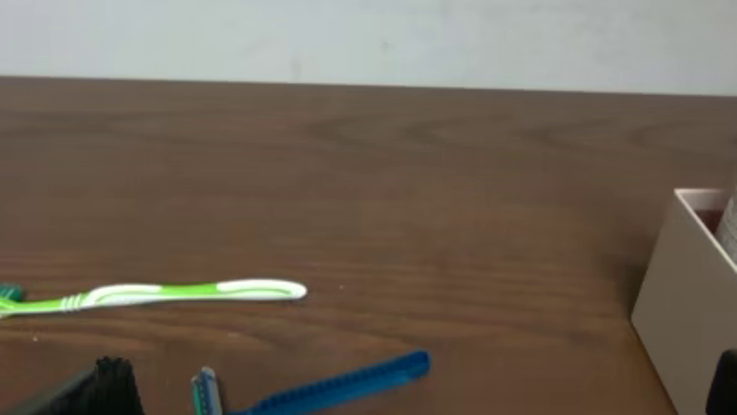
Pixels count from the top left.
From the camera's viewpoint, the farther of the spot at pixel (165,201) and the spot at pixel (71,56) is the spot at pixel (71,56).
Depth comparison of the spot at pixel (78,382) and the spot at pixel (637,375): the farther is the spot at pixel (637,375).
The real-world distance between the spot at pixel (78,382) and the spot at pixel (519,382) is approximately 265 millimeters.
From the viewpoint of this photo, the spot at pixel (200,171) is 474 millimeters away.
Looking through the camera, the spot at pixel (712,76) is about 611 millimeters away.
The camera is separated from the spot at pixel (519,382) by 311 millimeters.
